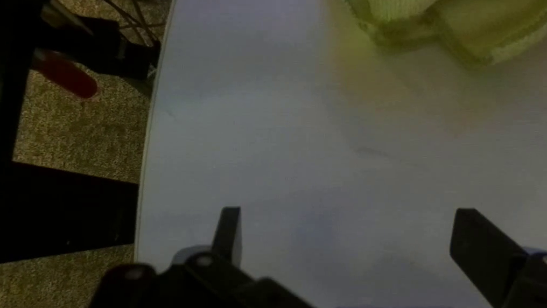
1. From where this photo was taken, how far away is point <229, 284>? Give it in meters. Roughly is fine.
0.10 meters
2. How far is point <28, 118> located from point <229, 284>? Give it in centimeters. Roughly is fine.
111 centimeters
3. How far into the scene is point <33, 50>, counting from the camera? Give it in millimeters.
206 millimeters
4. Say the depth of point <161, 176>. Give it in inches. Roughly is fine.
8 inches
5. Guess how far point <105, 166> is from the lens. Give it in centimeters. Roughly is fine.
98 centimeters
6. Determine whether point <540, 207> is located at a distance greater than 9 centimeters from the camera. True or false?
True
